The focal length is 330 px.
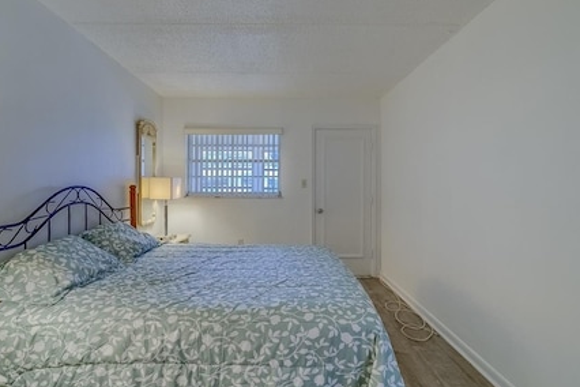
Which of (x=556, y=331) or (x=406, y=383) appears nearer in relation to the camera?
(x=556, y=331)

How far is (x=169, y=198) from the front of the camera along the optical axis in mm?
3748

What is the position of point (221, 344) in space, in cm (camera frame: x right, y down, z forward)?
(-31, 69, 154)

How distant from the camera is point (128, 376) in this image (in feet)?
4.98

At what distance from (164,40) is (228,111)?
5.95 ft

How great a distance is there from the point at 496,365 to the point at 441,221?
1150mm

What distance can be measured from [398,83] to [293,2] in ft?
6.91

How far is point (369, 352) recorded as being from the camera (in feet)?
5.04

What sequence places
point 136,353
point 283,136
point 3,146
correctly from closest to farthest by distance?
1. point 136,353
2. point 3,146
3. point 283,136

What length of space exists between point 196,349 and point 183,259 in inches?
46.9

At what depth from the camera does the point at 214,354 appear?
1.53 meters

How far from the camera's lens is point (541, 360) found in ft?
5.66

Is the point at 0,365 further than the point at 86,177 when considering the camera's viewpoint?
No

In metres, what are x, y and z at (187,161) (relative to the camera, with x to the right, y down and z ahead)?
(-1.40, -0.44, 4.60)

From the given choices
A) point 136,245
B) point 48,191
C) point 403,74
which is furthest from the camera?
point 403,74

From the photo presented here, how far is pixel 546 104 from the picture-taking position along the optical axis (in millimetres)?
1712

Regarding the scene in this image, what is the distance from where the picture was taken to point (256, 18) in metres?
2.37

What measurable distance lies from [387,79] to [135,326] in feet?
11.2

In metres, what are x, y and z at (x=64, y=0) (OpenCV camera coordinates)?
(-1.47, -1.26, 2.20)

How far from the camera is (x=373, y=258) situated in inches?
180

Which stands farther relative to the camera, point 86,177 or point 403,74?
point 403,74

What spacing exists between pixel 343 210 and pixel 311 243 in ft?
2.11

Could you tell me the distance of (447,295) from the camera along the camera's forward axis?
2.73m
